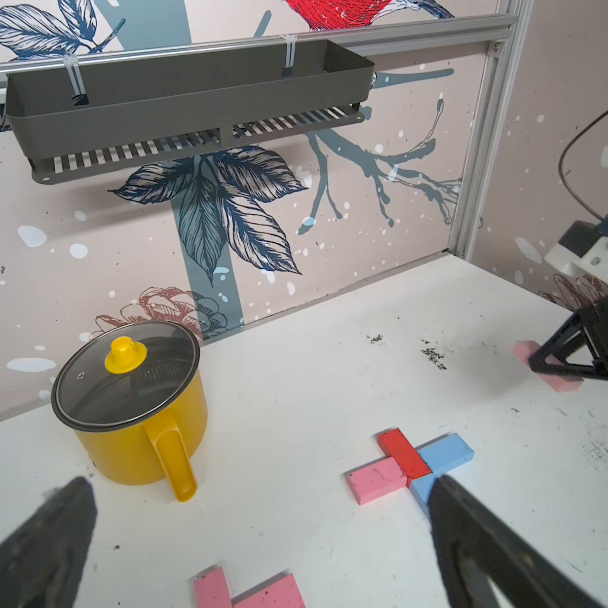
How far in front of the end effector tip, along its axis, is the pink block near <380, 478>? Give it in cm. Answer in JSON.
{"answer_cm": 19.7}
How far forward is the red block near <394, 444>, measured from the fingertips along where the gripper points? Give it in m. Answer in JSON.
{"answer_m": 0.236}
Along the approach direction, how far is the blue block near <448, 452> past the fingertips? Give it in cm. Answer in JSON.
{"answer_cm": 22.0}
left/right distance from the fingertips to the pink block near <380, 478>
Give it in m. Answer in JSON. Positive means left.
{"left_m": -0.139}
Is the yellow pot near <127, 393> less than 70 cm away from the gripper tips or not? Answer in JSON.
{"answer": true}
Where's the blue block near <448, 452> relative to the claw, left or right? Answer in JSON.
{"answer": "right"}
